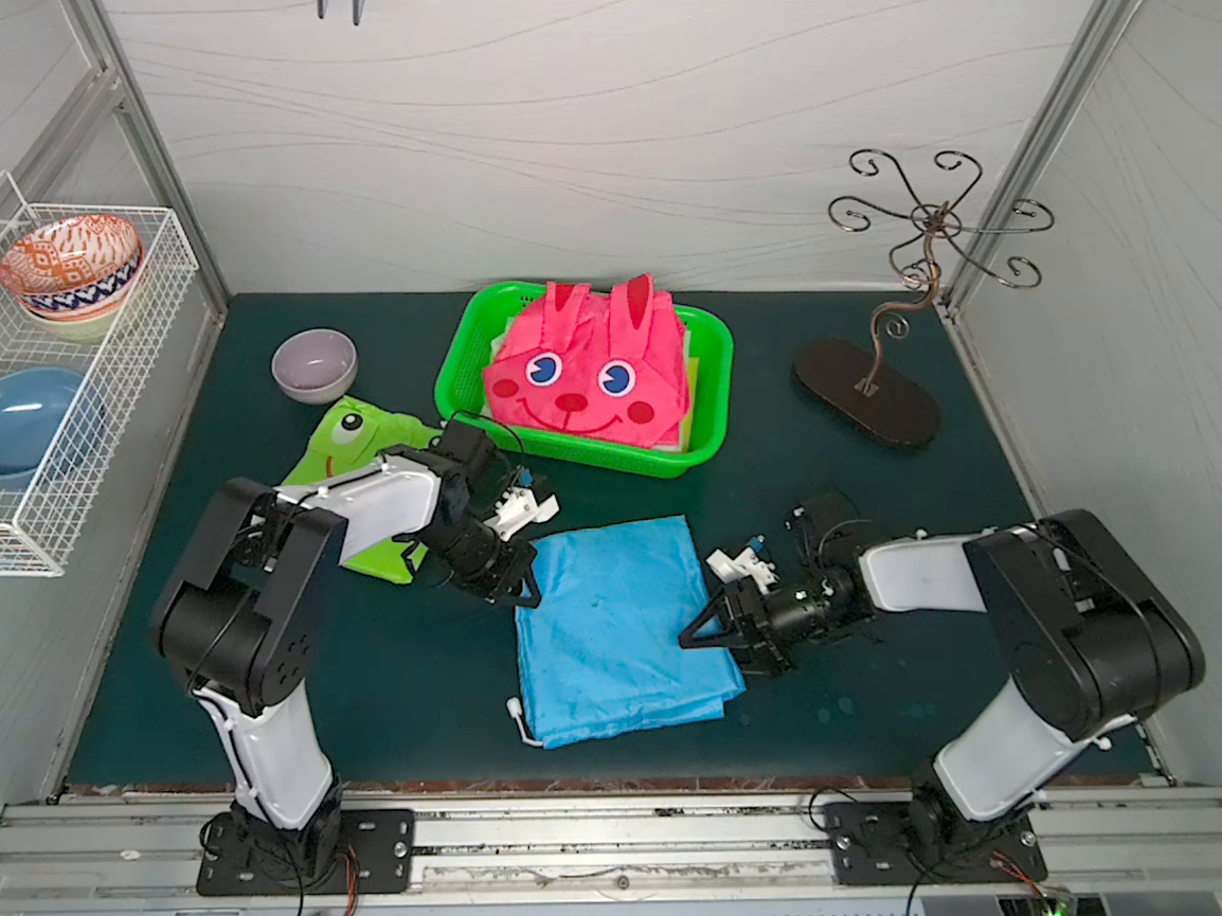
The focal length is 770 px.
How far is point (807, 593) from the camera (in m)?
0.81
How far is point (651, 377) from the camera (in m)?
1.04
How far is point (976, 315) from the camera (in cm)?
124.5
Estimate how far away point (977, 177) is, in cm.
90.6
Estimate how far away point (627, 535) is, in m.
0.94
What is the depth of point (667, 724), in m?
0.82
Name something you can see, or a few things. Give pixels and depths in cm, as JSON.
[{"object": "pink bunny raincoat", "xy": [611, 365], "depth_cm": 103.6}, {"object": "dark metal jewelry stand", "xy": [844, 387], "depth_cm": 110.6}, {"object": "small purple bowl", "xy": [313, 366], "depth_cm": 110.6}]
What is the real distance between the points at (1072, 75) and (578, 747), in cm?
98.4
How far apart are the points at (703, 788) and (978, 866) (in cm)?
25.0
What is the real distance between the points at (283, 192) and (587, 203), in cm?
43.8
